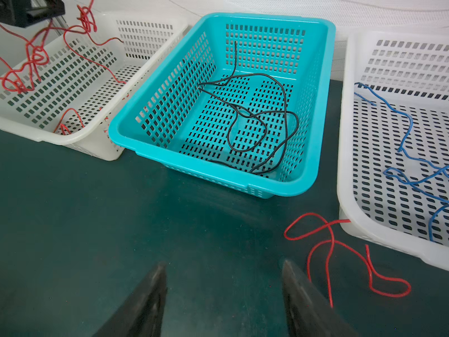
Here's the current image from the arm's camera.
Is the teal basket located at 172,123 less than 15 centimeters away from the gripper tips or not? (Y/N)

N

